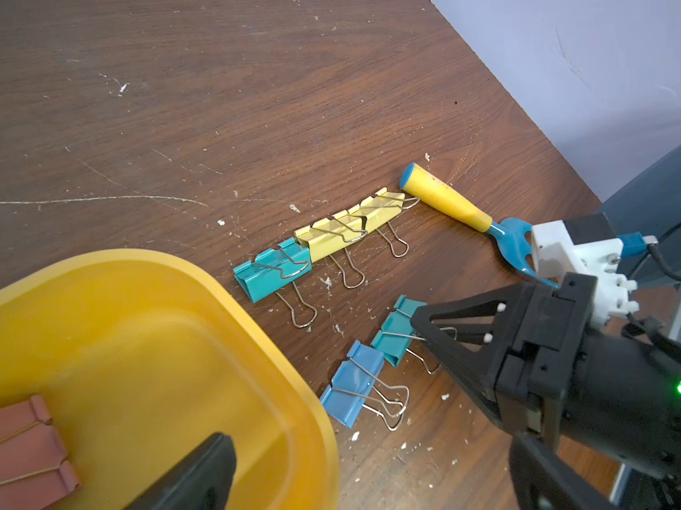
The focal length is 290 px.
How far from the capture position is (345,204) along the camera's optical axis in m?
0.267

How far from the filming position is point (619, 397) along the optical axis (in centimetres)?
11.2

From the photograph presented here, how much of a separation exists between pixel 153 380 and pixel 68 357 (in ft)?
0.136

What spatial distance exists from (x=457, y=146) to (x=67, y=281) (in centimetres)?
35.6

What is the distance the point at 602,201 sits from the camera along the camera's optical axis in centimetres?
40.1

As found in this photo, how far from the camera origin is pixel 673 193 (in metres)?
0.247

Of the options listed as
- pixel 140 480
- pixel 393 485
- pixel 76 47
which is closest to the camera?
pixel 140 480

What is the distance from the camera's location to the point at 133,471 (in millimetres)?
160

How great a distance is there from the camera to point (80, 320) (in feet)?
0.509

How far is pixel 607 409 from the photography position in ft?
0.371

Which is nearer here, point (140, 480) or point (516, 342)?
point (516, 342)

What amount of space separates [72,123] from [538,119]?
1.785 ft

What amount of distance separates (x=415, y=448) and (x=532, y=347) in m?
0.120

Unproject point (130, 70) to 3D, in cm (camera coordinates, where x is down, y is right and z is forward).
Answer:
(-14.2, -17.1, 26.5)

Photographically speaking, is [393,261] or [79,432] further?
[393,261]

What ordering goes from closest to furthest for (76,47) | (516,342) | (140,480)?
(516,342)
(140,480)
(76,47)

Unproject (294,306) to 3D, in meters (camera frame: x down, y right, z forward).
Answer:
(0.037, -0.033, 0.219)

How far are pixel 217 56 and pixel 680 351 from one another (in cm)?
39.0

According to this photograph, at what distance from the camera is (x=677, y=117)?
1.037ft

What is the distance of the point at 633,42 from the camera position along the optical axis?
0.323 meters

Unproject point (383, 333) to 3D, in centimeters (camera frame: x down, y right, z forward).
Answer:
(5.9, 3.5, 22.1)

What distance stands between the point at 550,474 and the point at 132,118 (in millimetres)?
320

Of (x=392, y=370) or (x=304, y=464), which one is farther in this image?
(x=392, y=370)
